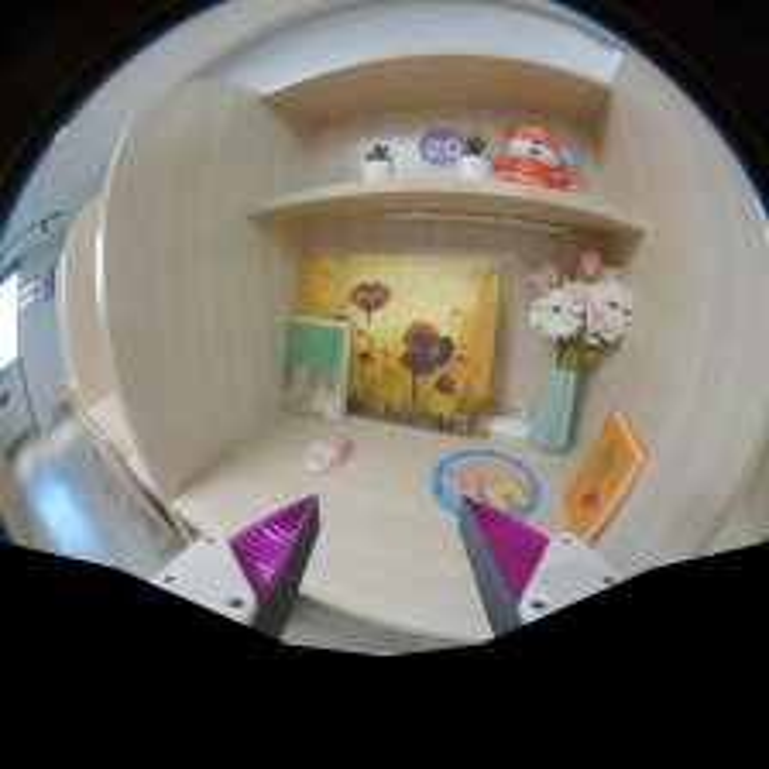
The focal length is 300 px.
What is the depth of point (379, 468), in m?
0.574
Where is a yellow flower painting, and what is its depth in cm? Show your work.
Position in the image: (396, 334)
Edge pixels: (398, 255), (398, 420)
Size in the image = 420 - 255 = 165 px
Physical size: about 38.4 cm
Depth = focal length * physical size / size in the image = 300 * 38.4 / 165 = 69.8 cm
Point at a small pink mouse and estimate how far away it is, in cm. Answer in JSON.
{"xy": [331, 451], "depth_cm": 56.6}
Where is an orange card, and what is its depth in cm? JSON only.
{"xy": [605, 475], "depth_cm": 34.2}
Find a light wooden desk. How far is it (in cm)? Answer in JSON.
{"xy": [362, 533], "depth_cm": 42.6}
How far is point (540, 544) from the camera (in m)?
0.093
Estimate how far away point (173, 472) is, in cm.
44.0
